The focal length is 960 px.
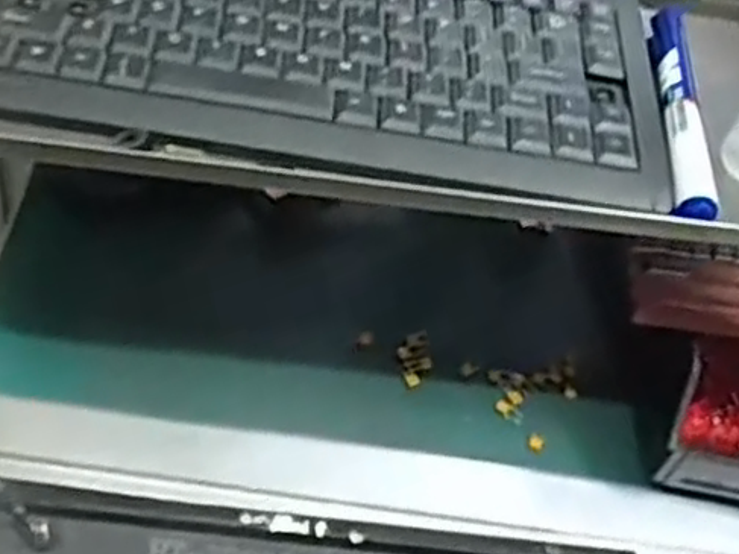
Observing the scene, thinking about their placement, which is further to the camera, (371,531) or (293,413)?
(293,413)

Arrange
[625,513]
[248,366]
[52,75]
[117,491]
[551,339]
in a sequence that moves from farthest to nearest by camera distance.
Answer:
[551,339]
[248,366]
[625,513]
[117,491]
[52,75]

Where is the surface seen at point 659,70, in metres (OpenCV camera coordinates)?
(0.134, -0.096, 0.459)

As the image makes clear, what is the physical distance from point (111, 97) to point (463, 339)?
30.5 cm

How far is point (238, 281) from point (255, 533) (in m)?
0.158

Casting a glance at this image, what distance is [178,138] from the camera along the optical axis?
0.371 metres

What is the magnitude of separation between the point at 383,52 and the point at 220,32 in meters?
0.070

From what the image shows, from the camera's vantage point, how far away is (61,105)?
1.225 ft

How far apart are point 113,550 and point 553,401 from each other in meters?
0.241

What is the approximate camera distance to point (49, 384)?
0.500m

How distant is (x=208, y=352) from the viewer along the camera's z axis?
0.525 m

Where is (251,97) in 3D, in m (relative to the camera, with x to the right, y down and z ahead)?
(-0.048, -0.073, 0.389)

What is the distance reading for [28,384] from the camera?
0.495m

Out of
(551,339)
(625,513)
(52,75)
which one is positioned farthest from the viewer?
(551,339)

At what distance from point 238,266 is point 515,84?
190 millimetres

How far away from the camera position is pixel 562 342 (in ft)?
1.911

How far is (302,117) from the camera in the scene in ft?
1.271

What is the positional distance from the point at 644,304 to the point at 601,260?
111mm

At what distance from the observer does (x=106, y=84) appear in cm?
37.9

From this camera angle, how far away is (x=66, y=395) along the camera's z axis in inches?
19.79

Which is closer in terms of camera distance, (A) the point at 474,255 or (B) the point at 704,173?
(B) the point at 704,173

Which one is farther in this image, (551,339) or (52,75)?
(551,339)

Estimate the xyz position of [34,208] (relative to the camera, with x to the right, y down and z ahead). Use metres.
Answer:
(-0.181, -0.037, 0.507)
